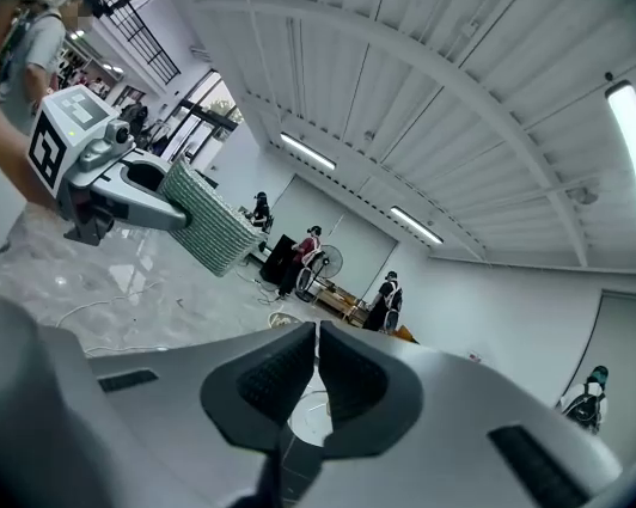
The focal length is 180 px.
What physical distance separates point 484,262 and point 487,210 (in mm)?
1311

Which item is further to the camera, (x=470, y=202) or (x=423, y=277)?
(x=423, y=277)

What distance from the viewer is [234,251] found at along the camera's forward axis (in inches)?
7.59

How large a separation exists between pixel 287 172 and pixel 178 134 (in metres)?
4.402

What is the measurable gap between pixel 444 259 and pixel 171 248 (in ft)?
18.037

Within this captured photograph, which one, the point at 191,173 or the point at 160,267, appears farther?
the point at 160,267

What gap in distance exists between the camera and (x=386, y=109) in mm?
1483

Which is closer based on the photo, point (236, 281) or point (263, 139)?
point (236, 281)

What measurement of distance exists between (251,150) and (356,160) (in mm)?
3286

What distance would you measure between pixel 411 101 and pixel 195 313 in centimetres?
291.8

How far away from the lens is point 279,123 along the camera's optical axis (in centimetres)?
298.2

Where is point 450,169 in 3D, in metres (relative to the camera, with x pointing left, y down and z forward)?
(-1.567, -0.975, 1.702)

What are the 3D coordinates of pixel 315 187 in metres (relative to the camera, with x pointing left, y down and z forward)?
(0.083, -1.739, 4.501)

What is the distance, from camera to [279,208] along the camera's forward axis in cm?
451.1

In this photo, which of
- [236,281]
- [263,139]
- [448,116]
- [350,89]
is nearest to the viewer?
[448,116]

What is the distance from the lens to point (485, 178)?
1.431 meters

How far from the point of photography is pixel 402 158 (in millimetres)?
2094

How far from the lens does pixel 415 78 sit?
968mm

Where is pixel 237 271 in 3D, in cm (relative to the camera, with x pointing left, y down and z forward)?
(148.3, 34.7, 319.8)

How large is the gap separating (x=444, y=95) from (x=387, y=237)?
3814 millimetres

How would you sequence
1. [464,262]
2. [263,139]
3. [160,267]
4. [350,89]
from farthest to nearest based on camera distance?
[263,139] > [464,262] > [160,267] > [350,89]

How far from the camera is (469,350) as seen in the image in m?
2.005

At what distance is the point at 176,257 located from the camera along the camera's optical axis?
2.192 meters
